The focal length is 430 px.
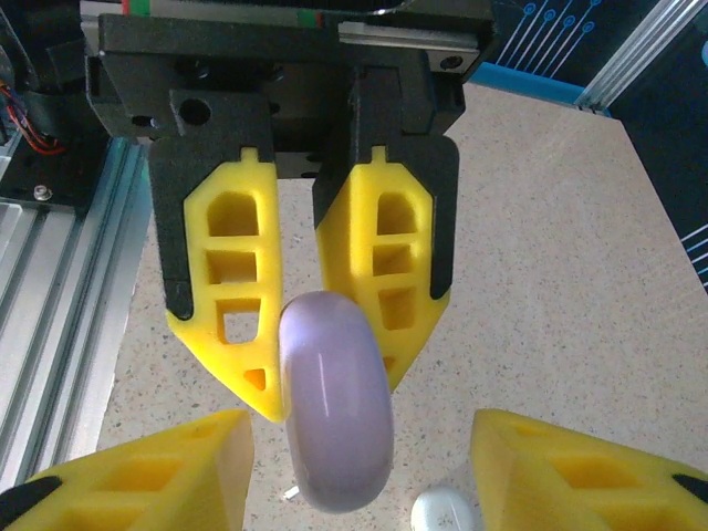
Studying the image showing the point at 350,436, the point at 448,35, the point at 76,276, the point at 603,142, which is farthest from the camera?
the point at 603,142

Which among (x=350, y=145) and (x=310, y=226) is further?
(x=310, y=226)

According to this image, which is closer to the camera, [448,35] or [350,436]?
[350,436]

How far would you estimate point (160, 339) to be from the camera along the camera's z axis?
35.4 cm

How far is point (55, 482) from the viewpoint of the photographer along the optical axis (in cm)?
6.2

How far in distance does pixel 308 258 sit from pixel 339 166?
1.071 feet

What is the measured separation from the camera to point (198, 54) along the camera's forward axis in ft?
0.29

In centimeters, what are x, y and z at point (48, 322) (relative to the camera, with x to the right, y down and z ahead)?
(-24.2, 4.1, 33.8)

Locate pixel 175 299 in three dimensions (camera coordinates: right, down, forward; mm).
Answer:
(-38, 6, 92)

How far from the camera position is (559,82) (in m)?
0.78

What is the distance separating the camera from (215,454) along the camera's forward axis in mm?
71

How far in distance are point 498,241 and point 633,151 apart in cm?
38.9

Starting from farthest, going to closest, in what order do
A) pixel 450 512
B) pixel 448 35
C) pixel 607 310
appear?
pixel 607 310 > pixel 450 512 > pixel 448 35

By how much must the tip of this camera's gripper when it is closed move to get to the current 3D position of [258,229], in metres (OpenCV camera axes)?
(-0.023, -0.044, 0.003)

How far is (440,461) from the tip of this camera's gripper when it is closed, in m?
0.31

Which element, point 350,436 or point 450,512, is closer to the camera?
point 350,436

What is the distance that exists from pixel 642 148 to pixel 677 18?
194mm

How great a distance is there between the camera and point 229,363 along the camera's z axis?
9.7 centimetres

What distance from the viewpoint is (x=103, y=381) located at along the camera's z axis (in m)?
0.33

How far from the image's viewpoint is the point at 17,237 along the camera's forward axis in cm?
36.1

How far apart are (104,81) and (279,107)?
4.2 cm

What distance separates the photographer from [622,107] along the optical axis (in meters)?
0.76

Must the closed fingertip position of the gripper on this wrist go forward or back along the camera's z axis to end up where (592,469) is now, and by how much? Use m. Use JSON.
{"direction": "back", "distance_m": 0.022}

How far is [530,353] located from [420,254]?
0.40 meters

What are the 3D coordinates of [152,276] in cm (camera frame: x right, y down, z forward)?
(-17.8, 0.5, 37.8)

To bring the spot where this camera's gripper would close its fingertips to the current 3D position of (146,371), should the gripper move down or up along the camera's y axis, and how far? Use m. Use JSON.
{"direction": "down", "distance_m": 0.045}

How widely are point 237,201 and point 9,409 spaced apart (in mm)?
321
